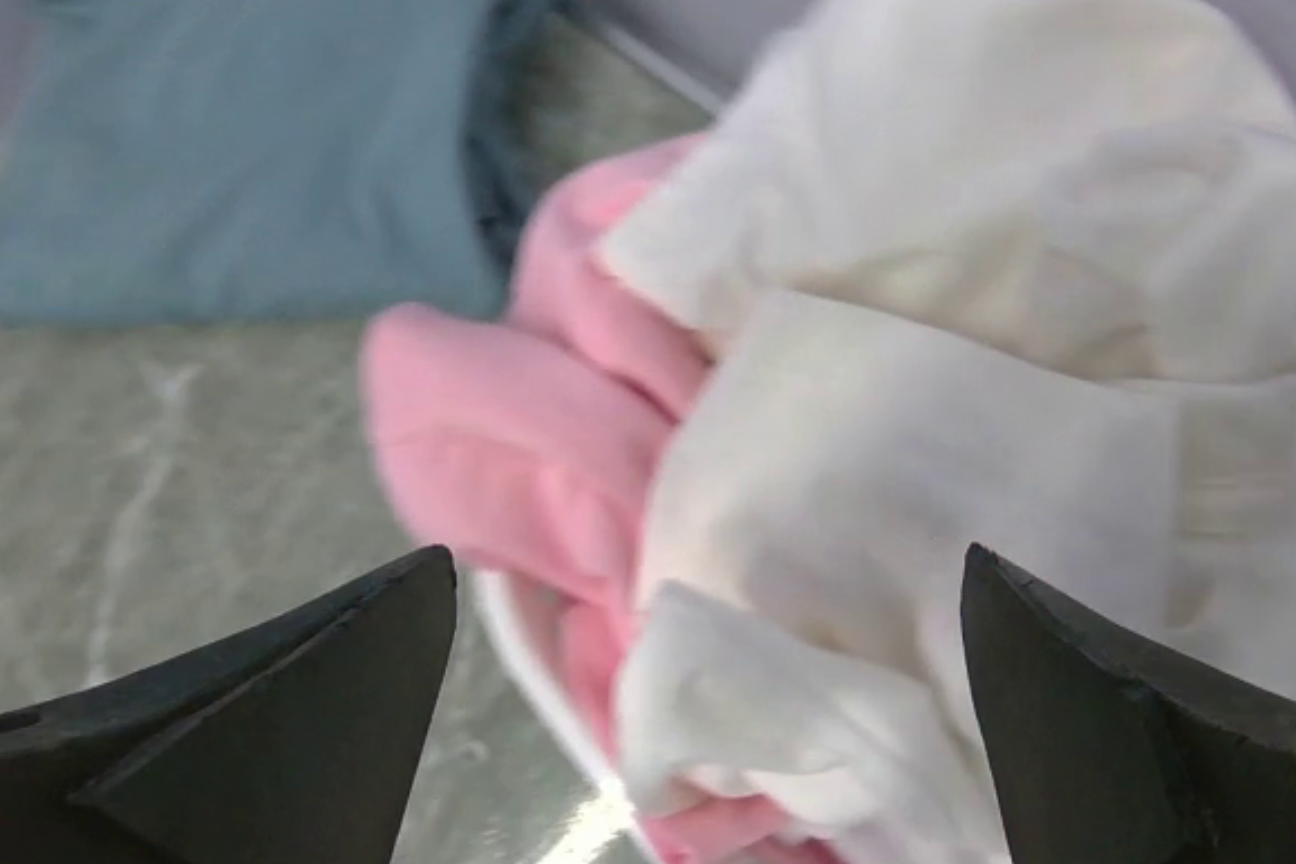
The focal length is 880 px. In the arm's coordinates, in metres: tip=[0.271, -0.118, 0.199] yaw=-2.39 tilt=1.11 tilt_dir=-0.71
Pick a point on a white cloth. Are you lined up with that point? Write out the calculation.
White cloth: pixel (956, 63)
Spot straight below the gripper: (782, 601)
Error right in the image ≈ 0.049 m
Error up in the image ≈ 0.120 m
Image right, in the arm's axes = (cos(yaw), sin(yaw)) = (cos(-2.39), sin(-2.39)) = (-0.731, -0.683)
Image up, in the arm's axes = (-sin(yaw), cos(yaw)) = (0.683, -0.731)
Move = error right * image right + error up * image up = 0.049 * (-0.731, -0.683) + 0.120 * (0.683, -0.731) = (0.046, -0.121) m
Target = tip + move = (0.271, -0.118) + (0.046, -0.121) = (0.317, -0.239) m
Distance to move = sqrt(0.046^2 + (-0.121)^2) = 0.129 m
Lined up (within 0.02 m)? 0.129 >= 0.02, so no
